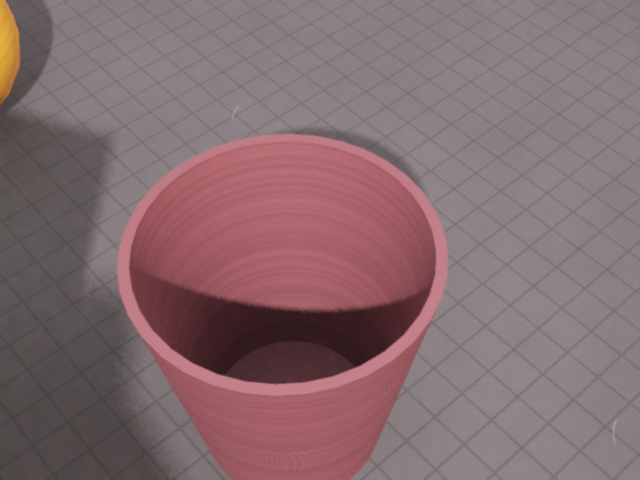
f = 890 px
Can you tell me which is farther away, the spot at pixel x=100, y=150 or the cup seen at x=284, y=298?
The spot at pixel x=100, y=150 is further away.
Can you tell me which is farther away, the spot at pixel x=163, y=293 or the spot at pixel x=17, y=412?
The spot at pixel x=17, y=412 is further away.
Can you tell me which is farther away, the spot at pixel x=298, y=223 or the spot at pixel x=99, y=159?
The spot at pixel x=99, y=159 is further away.
